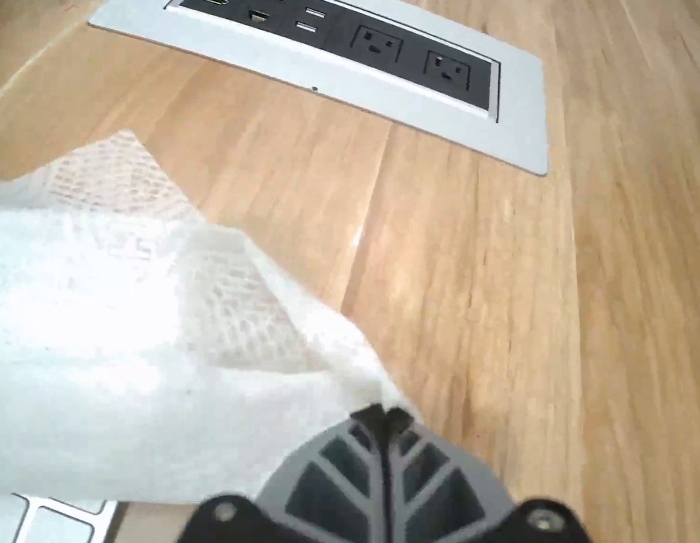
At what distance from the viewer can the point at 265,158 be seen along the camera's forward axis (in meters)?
0.193

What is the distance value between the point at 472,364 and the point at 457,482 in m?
0.087

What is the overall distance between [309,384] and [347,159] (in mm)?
113

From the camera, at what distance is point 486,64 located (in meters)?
0.273

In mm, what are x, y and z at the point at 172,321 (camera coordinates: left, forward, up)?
(53, 137, -15)

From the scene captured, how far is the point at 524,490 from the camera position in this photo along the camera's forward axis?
0.142 metres

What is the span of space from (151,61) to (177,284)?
12.6 cm

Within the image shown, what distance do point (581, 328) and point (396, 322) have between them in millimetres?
83

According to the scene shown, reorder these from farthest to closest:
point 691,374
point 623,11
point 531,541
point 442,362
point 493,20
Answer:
point 623,11 → point 493,20 → point 691,374 → point 442,362 → point 531,541

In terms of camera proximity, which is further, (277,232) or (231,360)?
(277,232)

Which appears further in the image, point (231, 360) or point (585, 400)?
point (585, 400)

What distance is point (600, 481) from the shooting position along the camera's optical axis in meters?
0.149

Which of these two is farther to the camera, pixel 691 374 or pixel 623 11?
pixel 623 11

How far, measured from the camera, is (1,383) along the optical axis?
0.118 metres

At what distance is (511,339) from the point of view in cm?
17.3

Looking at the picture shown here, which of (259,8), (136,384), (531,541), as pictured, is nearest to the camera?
(531,541)

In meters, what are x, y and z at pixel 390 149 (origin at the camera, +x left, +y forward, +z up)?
(-0.019, 0.213, 0.057)

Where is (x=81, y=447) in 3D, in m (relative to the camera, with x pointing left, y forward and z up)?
(0.072, 0.115, -0.046)

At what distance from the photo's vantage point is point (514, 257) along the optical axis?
0.196 metres

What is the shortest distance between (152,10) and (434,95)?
15.5 centimetres

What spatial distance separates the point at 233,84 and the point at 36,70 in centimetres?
8.9

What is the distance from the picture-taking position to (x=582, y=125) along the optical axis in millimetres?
265

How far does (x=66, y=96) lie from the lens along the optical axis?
0.618 ft
